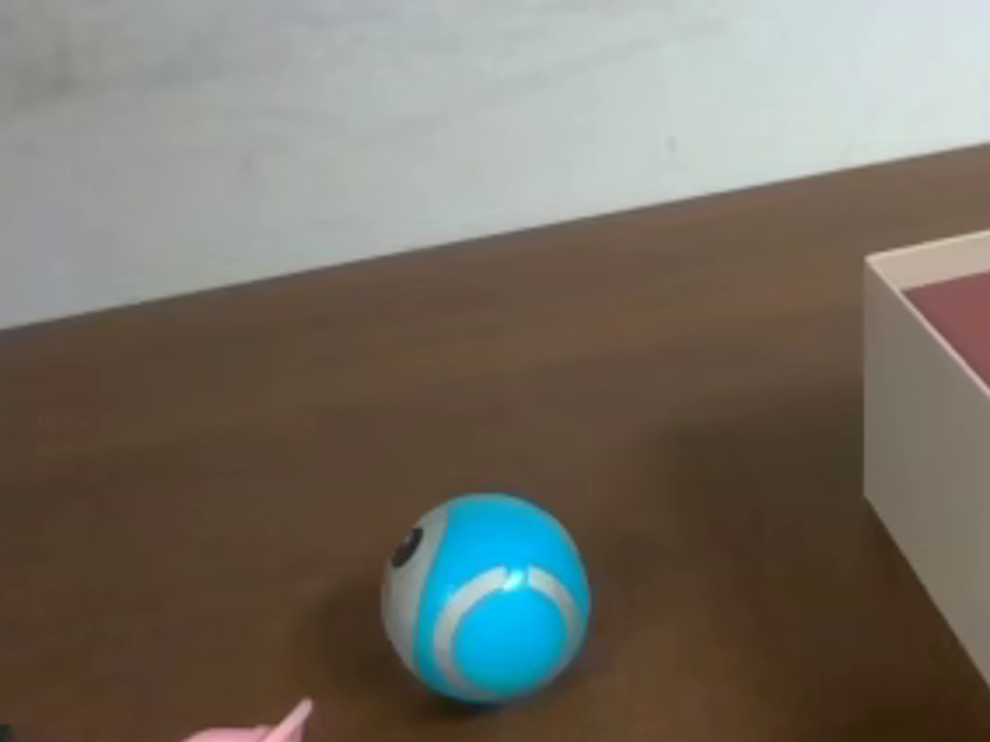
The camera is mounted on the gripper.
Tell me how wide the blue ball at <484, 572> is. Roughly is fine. Around 0.06 meters, I'd say.
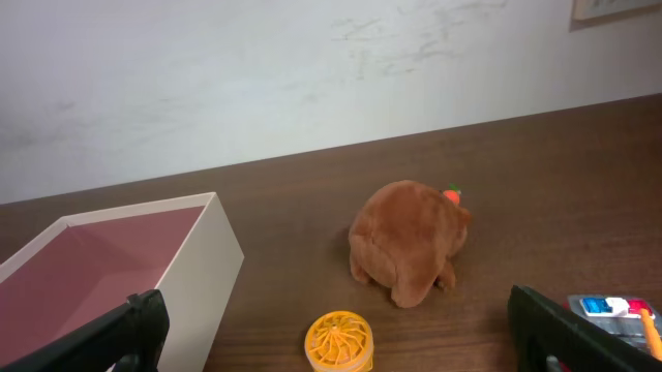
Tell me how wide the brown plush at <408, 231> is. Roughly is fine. Around 0.10 meters, I'd say.
